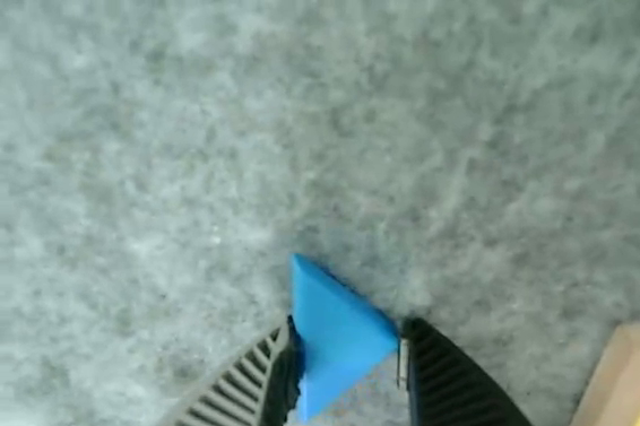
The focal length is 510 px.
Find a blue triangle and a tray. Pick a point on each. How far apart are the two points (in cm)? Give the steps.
Blue triangle: pixel (334, 331), depth ~ 11.1 cm
Tray: pixel (615, 383), depth ~ 11.9 cm
Gap across the image ~ 6.6 cm
Depth gap = 11.9 - 11.1 = 0.8 cm
Total distance = sqrt(gap across the image**2 + depth gap**2) = sqrt(6.6**2 + 0.8**2) = 6.6 cm
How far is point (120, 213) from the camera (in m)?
0.10
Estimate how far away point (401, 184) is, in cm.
9.7
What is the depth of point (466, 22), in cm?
8.2
